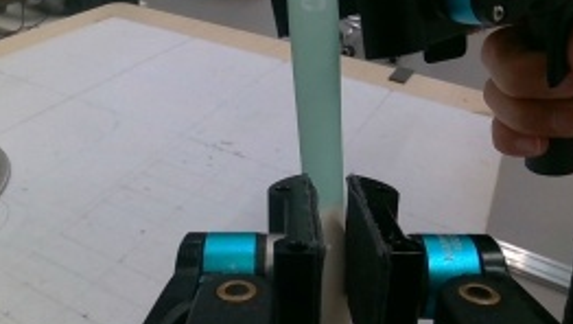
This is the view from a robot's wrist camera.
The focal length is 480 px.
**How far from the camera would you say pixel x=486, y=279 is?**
Looks like 7.2 centimetres.

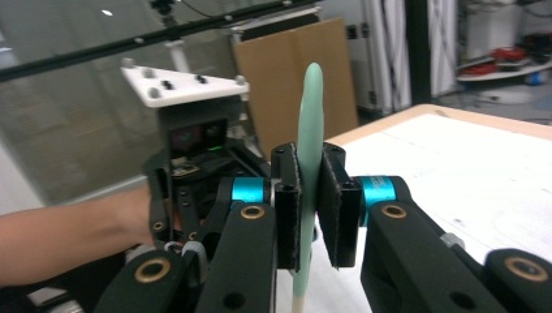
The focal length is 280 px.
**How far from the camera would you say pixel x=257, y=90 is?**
Looks like 189.4 centimetres.

